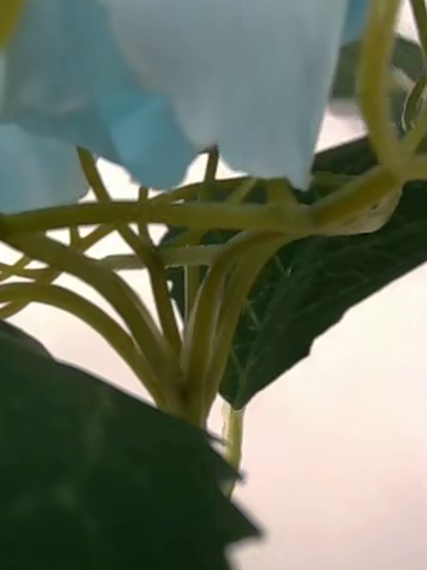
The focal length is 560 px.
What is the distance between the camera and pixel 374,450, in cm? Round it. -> Maybe 29 centimetres.
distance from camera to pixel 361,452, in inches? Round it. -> Roughly 12 inches.
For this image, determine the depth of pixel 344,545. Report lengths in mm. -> 283 millimetres or so.
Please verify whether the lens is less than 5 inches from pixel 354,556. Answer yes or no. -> No
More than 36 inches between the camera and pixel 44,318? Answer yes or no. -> No
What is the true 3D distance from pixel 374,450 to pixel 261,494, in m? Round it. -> About 0.07 metres apart.
